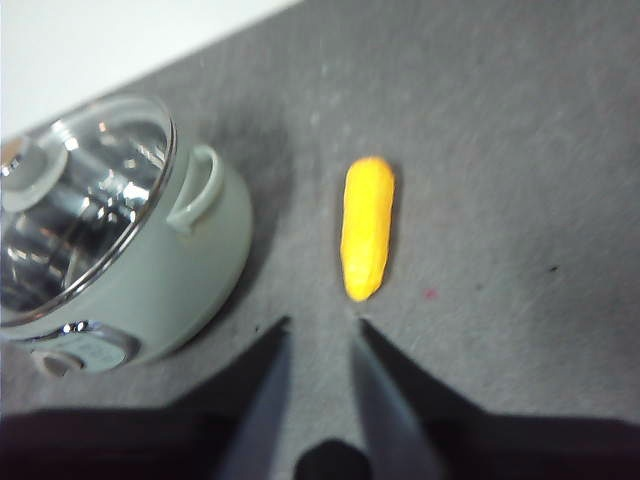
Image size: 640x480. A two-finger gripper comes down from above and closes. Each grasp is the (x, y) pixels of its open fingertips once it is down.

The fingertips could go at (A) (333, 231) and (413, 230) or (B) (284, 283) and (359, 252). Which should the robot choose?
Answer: A

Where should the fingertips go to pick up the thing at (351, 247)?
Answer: [[332, 231], [414, 225]]

